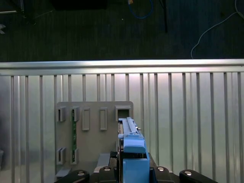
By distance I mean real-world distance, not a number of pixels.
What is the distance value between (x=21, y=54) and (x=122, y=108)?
48.84 inches

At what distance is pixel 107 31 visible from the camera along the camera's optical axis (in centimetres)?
123.8

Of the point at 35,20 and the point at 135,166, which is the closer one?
the point at 135,166

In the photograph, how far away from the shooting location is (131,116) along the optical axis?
406mm

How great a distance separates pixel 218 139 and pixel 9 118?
582mm

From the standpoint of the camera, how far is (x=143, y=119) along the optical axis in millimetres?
416

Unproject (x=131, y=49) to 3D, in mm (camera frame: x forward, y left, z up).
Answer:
(1230, -78, 356)

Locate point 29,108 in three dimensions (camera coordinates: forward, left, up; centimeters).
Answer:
(40.9, 25.3, -4.2)

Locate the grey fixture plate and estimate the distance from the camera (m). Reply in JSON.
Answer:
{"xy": [95, 130], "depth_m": 0.402}

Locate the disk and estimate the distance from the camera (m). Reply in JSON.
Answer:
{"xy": [131, 143], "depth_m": 0.118}

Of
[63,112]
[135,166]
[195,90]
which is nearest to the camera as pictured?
[135,166]

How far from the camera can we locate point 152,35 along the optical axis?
4.056 feet

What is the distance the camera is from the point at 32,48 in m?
1.233

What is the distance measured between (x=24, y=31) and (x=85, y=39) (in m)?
0.511

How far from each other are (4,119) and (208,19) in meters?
1.510

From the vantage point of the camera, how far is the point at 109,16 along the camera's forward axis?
4.076 ft

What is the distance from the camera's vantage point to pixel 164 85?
1.375 ft

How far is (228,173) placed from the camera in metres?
0.420

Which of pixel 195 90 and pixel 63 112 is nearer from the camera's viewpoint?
pixel 63 112
